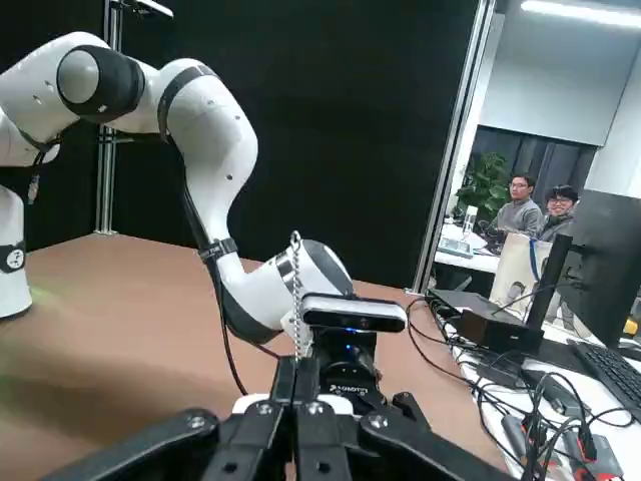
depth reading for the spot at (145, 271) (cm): 115.5
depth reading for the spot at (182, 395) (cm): 64.7
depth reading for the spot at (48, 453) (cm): 49.5
